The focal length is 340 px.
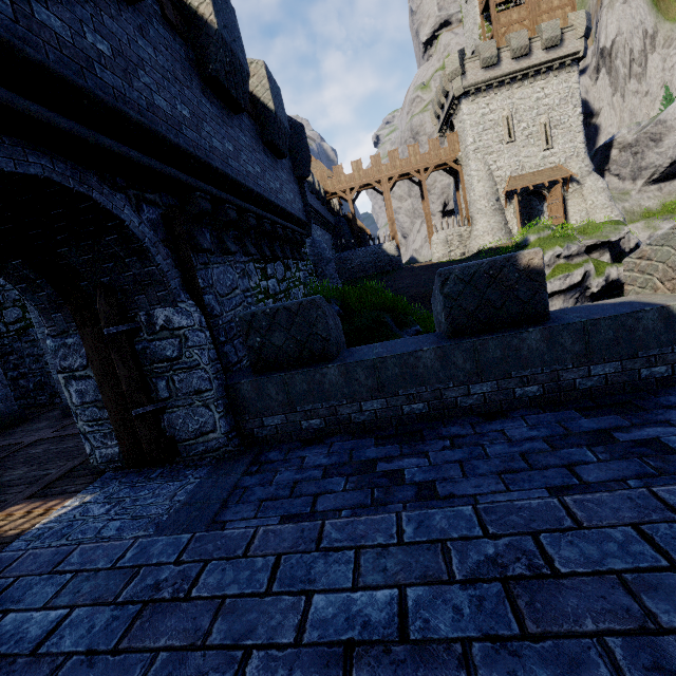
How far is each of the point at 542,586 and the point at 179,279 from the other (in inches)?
192

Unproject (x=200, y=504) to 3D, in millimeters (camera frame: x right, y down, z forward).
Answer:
(-1599, 1930, 3922)

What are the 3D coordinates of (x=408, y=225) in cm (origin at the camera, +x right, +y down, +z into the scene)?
(1526, -2444, 7344)

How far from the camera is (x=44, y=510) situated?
4664mm

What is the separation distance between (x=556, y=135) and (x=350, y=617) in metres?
40.3

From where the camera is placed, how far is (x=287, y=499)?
3.72 metres

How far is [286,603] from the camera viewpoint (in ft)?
4.40

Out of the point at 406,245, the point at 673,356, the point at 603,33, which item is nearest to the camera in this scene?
the point at 673,356

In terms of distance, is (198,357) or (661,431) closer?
(661,431)

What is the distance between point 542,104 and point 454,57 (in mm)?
8874

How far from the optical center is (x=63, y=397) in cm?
990

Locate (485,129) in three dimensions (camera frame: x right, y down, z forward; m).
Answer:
(13.62, -19.29, 31.25)

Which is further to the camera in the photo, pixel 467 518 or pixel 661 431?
pixel 661 431

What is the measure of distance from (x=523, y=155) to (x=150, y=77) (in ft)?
118

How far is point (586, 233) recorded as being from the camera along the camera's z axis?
74.5 ft

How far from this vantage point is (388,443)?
4449 mm

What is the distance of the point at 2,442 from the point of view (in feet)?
28.5

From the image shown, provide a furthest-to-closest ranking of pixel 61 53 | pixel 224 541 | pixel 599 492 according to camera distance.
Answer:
1. pixel 61 53
2. pixel 224 541
3. pixel 599 492

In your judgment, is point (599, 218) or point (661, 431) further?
point (599, 218)

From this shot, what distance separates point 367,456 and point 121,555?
2.83 meters

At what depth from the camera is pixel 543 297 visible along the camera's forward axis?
4.51 meters

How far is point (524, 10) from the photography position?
2936 centimetres

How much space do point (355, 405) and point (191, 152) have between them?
4281 mm
